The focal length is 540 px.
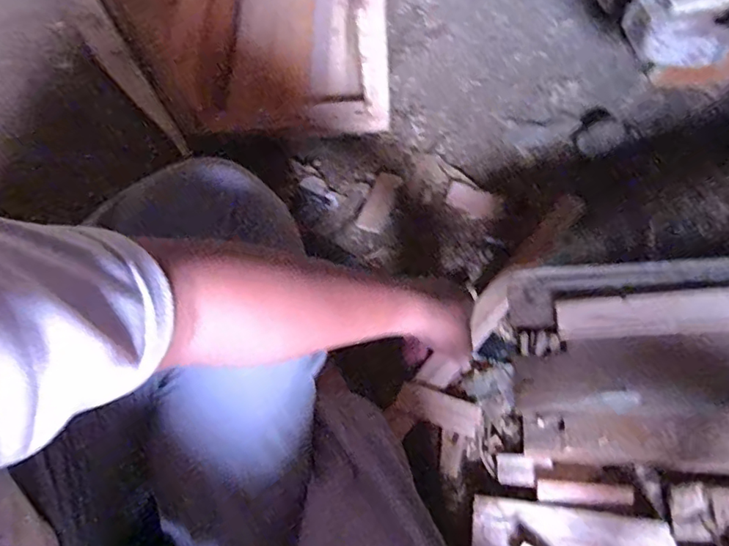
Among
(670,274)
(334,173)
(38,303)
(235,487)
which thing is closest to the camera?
(38,303)

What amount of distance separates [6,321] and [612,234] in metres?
0.67

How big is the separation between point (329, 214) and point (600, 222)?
1.207ft

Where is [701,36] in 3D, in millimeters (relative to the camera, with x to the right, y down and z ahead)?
(396, -279, 609)

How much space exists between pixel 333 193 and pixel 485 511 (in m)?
0.45

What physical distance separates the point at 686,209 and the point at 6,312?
759 mm

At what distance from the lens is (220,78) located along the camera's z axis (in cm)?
90.1

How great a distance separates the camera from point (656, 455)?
1.752 feet

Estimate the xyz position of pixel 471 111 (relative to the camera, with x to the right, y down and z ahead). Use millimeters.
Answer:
(166, -248, 812)

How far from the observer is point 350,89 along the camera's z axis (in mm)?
853

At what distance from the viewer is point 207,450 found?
43.9cm

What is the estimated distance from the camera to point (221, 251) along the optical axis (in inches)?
14.52

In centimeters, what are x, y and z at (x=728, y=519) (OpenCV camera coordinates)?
(35.6, 24.0, 51.7)

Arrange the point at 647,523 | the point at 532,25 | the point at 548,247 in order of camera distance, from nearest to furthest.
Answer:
the point at 647,523, the point at 548,247, the point at 532,25

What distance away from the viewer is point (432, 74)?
33.95 inches

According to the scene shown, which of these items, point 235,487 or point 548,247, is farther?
point 548,247

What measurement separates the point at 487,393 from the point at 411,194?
295mm

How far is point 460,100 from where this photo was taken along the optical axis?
2.708 ft

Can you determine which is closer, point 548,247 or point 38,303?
point 38,303

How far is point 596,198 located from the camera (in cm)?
71.9

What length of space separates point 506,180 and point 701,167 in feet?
0.91

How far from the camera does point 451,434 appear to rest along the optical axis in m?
0.60

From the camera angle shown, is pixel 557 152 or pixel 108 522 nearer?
pixel 108 522
